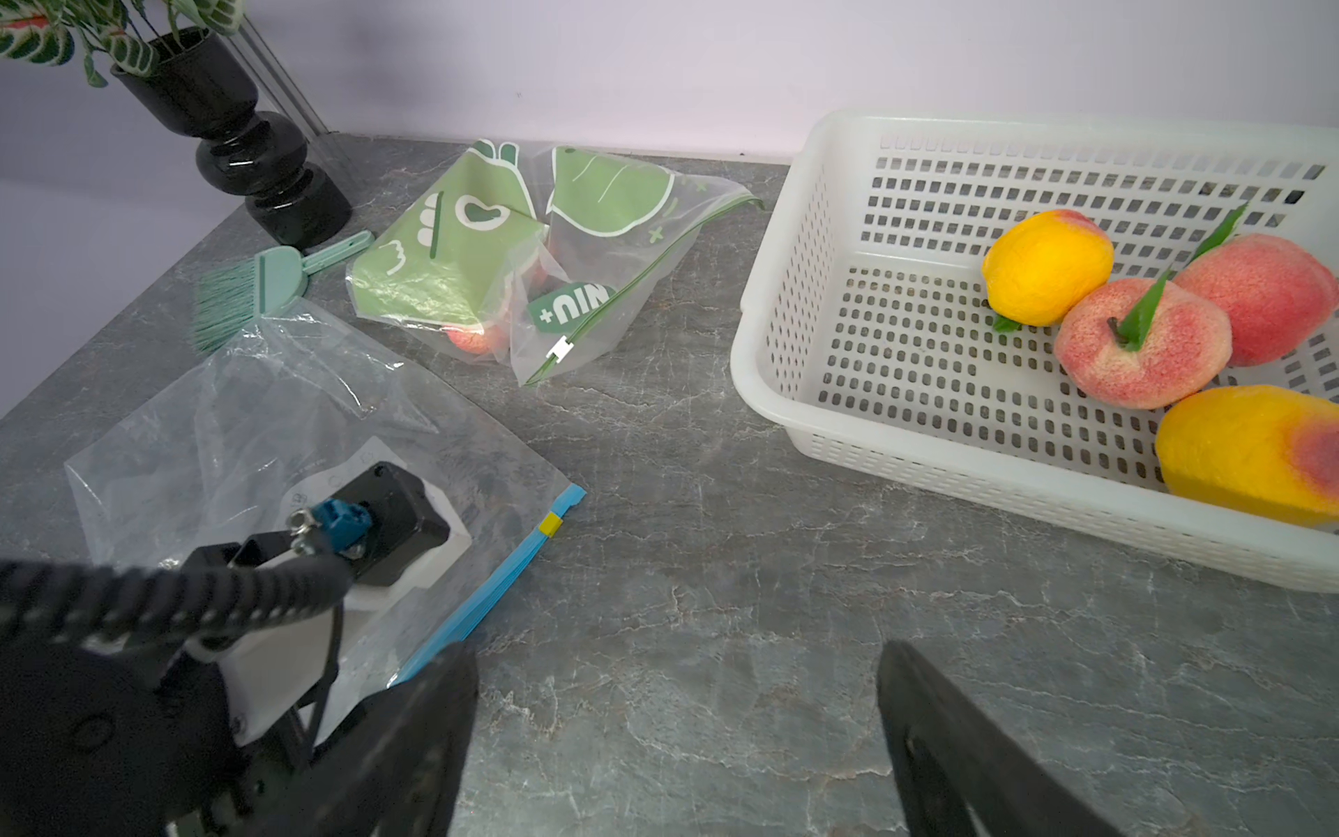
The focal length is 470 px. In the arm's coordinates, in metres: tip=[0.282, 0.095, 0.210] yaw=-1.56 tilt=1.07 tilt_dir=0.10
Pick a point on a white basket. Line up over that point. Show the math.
White basket: at (754, 361)
Going straight down, the gripper lands at: (728, 723)
Offset right in the image ≈ 0.028 m
Offset up in the image ≈ 0.147 m
Image right, in the arm's axes = (cos(yaw), sin(yaw)) = (cos(-1.56), sin(-1.56)) = (0.011, -1.000)
Image up, in the arm's axes = (-sin(yaw), cos(yaw)) = (1.000, 0.011)
Move = offset right · image right + offset up · image up = 0.028 · (0.011, -1.000) + 0.147 · (1.000, 0.011) = (0.147, -0.026) m
Goal = tip + move = (0.282, 0.095) + (0.147, -0.026) = (0.429, 0.069) m
Distance to move = √(0.147² + (-0.026)²) = 0.149 m
Already lined up (within 0.02 m)? 0.149 ≥ 0.02, so no
